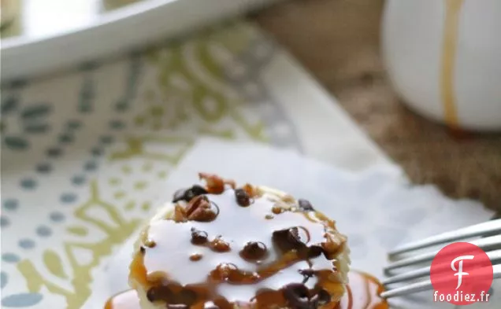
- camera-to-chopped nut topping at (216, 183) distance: 30.2 centimeters.
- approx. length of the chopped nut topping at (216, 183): 1.1 centimeters.
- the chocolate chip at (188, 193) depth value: 30.1 centimeters.
